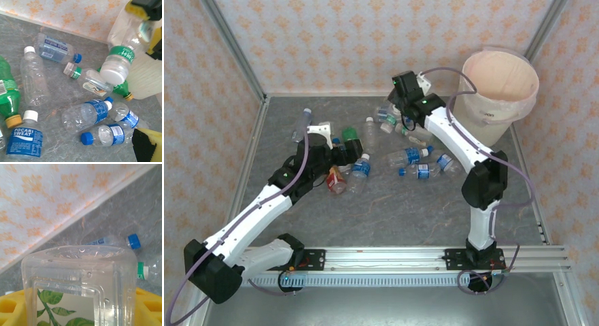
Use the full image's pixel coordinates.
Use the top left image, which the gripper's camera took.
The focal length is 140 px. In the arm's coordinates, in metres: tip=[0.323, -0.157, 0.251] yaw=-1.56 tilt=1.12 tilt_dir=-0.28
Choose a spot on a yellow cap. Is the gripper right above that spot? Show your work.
Yellow cap: pixel (14, 121)
Going straight down, the gripper lands at: (8, 160)
Error right in the image ≈ -0.004 m
Error up in the image ≈ 0.067 m
Image right, in the arm's axes = (cos(yaw), sin(yaw)) = (cos(-1.56), sin(-1.56)) = (0.011, -1.000)
Image up, in the arm's axes = (-sin(yaw), cos(yaw)) = (1.000, 0.011)
Move = error right × image right + error up × image up = -0.004 × (0.011, -1.000) + 0.067 × (1.000, 0.011) = (0.067, 0.005) m
Target = tip + move = (0.323, -0.157) + (0.067, 0.005) = (0.390, -0.152) m
Length of the move = √(0.067² + 0.005²) = 0.067 m
Lined up (within 0.02 m)? 0.067 ≥ 0.02, so no
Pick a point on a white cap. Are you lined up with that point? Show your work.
White cap: pixel (29, 49)
Going straight down, the gripper lands at: (8, 160)
Error right in the image ≈ -0.001 m
Error up in the image ≈ 0.267 m
Image right, in the arm's axes = (cos(yaw), sin(yaw)) = (cos(-1.56), sin(-1.56)) = (0.011, -1.000)
Image up, in the arm's axes = (-sin(yaw), cos(yaw)) = (1.000, 0.011)
Move = error right × image right + error up × image up = -0.001 × (0.011, -1.000) + 0.267 × (1.000, 0.011) = (0.267, 0.004) m
Target = tip + move = (0.323, -0.157) + (0.267, 0.004) = (0.590, -0.153) m
Length of the move = √(0.267² + 0.004²) = 0.267 m
Lined up (within 0.02 m)? 0.267 ≥ 0.02, so no
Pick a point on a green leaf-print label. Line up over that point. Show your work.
Green leaf-print label: pixel (125, 53)
Going straight down, the gripper lands at: (8, 160)
Error right in the image ≈ 0.105 m
Error up in the image ≈ 0.130 m
Image right, in the arm's axes = (cos(yaw), sin(yaw)) = (cos(-1.56), sin(-1.56)) = (0.011, -1.000)
Image up, in the arm's axes = (-sin(yaw), cos(yaw)) = (1.000, 0.011)
Move = error right × image right + error up × image up = 0.105 × (0.011, -1.000) + 0.130 × (1.000, 0.011) = (0.131, -0.104) m
Target = tip + move = (0.323, -0.157) + (0.131, -0.104) = (0.454, -0.261) m
Length of the move = √(0.131² + (-0.104)²) = 0.167 m
Lined up before the move (within 0.02 m)? 0.167 ≥ 0.02, so no
